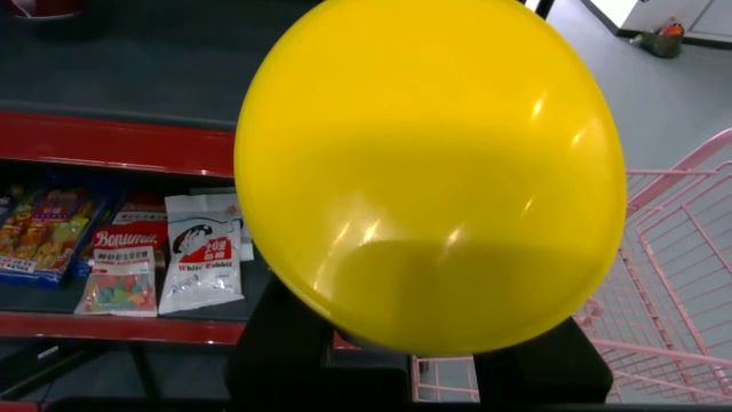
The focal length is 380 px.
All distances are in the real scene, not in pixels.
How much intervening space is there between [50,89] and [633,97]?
3.13m

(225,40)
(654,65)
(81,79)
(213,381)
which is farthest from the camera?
(654,65)

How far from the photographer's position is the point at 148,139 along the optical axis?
0.32 metres

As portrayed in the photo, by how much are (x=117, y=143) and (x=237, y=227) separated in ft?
1.31

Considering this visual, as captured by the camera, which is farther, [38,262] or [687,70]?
[687,70]

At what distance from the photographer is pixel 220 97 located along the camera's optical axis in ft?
1.15

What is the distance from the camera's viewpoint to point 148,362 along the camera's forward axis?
950 millimetres

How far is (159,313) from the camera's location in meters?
0.63

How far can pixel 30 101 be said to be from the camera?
0.31 meters

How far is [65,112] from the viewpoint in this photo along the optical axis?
0.31 meters

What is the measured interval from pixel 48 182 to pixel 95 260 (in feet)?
0.74

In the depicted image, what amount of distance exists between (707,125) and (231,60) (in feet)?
10.48

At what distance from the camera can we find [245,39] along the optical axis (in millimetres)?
440

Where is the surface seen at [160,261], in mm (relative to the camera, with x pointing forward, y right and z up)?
(668, -367, -98)

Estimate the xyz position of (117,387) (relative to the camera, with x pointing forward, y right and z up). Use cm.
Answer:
(91.3, -61.0, -44.4)

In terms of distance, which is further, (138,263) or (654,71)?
(654,71)

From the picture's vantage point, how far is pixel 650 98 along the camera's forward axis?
2.56 meters

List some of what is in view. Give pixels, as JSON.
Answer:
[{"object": "yellow-lidded can", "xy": [429, 172]}]
